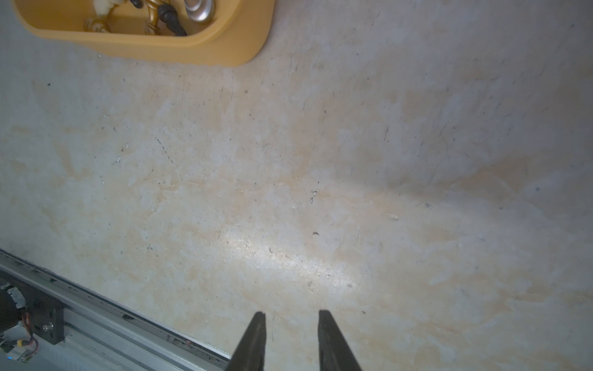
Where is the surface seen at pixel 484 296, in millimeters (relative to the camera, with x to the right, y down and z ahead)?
(158, 79, 171)

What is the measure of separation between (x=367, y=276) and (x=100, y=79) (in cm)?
37.1

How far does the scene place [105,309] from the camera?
1.004ft

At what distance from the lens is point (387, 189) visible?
181mm

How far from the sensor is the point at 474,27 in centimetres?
15.1

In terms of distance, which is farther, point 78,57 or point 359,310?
point 78,57

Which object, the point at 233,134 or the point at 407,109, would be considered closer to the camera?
the point at 407,109

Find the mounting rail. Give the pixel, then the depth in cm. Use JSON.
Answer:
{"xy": [96, 321], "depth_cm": 31.5}

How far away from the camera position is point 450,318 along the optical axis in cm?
18.0

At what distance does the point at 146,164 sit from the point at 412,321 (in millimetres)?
325

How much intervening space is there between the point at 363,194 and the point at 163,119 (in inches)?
9.10

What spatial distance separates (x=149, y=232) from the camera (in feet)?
0.865

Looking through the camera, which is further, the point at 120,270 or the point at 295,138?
the point at 120,270

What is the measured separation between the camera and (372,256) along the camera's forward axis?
19.1cm

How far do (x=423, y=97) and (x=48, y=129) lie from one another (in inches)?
18.37

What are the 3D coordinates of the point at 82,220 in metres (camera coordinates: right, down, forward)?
(-0.302, 0.035, 0.296)

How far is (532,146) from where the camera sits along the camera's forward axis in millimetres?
150

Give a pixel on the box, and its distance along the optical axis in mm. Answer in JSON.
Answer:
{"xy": [205, 48], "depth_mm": 151}

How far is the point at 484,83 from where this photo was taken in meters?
0.153
